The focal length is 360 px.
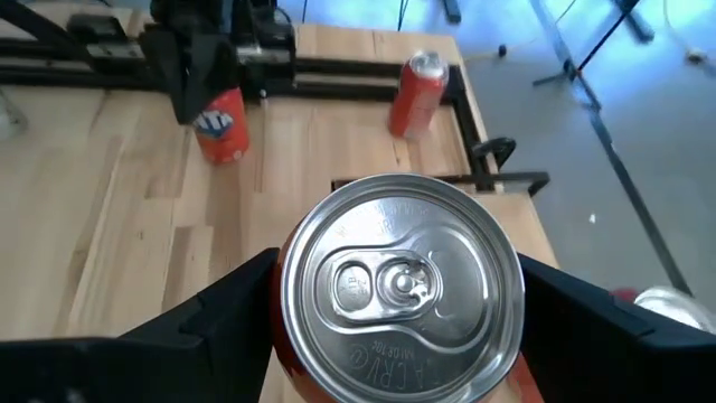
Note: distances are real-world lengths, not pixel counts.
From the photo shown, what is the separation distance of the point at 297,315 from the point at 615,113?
2.405 meters

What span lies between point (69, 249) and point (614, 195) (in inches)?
77.67

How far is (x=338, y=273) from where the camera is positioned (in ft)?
0.269

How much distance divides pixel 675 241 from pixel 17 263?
2150 millimetres

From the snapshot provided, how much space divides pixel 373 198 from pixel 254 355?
0.147 feet

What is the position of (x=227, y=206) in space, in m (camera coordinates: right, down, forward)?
(-0.175, 0.007, 0.465)

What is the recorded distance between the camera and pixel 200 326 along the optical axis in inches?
2.43

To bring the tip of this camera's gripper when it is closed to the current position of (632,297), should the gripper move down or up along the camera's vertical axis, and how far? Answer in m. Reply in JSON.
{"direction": "down", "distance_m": 0.031}

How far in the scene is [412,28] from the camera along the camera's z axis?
2054mm

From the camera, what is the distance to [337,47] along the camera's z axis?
25.30 inches

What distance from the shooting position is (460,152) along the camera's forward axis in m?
0.568

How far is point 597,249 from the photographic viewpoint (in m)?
1.520

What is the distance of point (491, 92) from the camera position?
1894 mm

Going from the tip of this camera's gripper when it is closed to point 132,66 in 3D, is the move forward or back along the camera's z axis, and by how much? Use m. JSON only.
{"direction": "forward", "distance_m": 0.230}

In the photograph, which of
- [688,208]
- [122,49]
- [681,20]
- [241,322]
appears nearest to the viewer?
[241,322]

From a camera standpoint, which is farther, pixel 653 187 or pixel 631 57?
pixel 631 57

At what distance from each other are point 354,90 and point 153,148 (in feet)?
1.001

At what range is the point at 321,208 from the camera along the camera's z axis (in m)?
0.086

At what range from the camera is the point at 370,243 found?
0.278 feet

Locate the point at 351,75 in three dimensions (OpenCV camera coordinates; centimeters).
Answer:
(-2.0, -21.0, 60.6)

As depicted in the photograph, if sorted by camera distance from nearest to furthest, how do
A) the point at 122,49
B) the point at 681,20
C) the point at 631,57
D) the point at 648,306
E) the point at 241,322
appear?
the point at 241,322, the point at 648,306, the point at 122,49, the point at 631,57, the point at 681,20

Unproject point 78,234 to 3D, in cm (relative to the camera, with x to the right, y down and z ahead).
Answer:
(-33.3, 3.9, 41.8)

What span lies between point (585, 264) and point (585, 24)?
68.14 inches

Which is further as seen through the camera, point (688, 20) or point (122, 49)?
point (688, 20)

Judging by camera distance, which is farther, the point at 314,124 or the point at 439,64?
the point at 314,124

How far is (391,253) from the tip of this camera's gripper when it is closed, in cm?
2.6

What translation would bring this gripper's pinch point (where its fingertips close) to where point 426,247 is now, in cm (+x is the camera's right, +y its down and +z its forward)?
(0.4, -0.8, -2.3)
